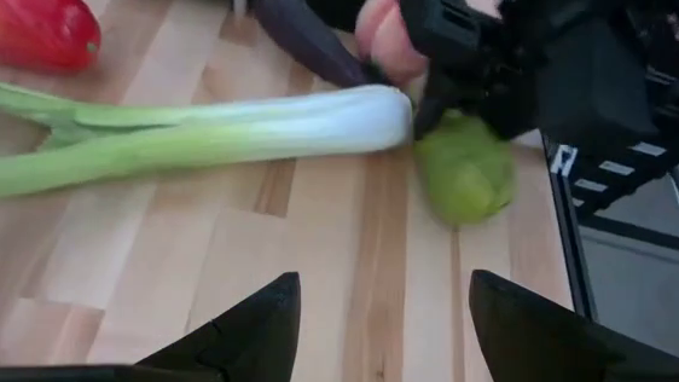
Would the aubergine near (303, 35) remain out ahead of the end effector after it moves 60 cm forward?
=> nope
How far must the arm move sideways so the gripper is aligned with the aubergine near (303, 35)? In centimeters, please.
=> left: 5.0 cm
